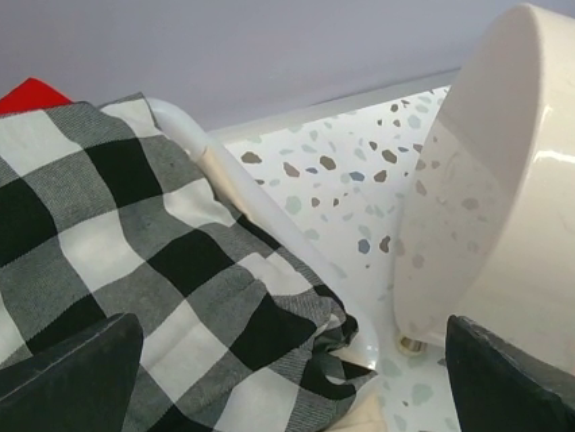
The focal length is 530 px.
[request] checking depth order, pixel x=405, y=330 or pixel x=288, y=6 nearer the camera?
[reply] Pixel x=405, y=330
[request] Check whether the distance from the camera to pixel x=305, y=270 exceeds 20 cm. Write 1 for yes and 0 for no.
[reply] 1
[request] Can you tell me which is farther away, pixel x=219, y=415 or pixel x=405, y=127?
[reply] Pixel x=405, y=127
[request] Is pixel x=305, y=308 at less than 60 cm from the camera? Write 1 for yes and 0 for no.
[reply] 1
